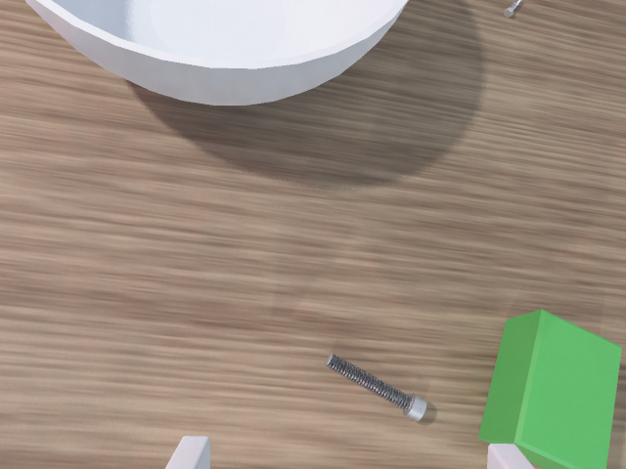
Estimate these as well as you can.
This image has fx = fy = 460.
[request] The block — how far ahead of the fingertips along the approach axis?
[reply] About 4.8 cm along the axis.
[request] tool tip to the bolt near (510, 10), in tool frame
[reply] The move is 10.4 cm to the right, 17.7 cm up and 16.2 cm forward.
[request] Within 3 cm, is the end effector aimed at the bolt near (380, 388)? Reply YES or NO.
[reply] YES
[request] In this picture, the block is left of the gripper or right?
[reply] It's right for the block.
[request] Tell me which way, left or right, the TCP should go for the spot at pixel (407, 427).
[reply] Should be right.
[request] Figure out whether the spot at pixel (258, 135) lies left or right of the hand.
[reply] Left for the spot at pixel (258, 135).
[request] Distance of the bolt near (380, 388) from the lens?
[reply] The depth is 17.6 cm.
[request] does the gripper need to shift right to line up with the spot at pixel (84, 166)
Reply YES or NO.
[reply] NO
